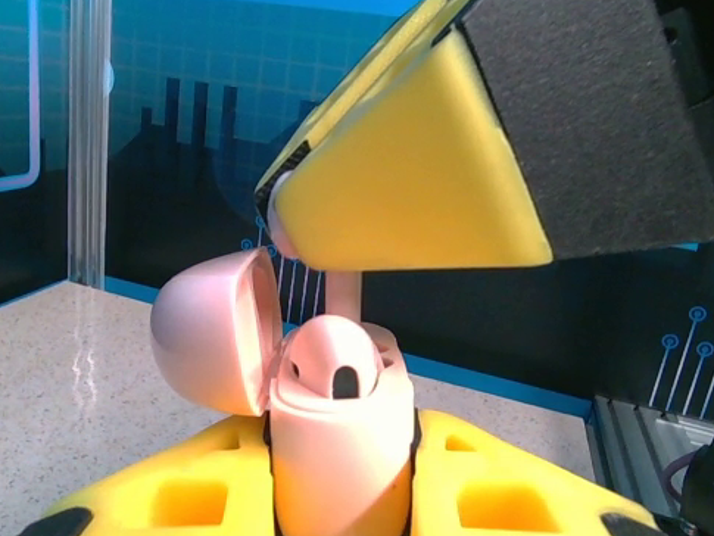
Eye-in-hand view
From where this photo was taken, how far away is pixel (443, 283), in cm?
73 centimeters
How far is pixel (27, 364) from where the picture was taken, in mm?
590 millimeters
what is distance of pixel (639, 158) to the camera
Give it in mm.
84 millimeters
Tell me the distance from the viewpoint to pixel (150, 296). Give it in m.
0.84 meters
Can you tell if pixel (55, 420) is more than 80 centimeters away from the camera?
no
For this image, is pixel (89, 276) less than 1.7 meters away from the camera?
yes
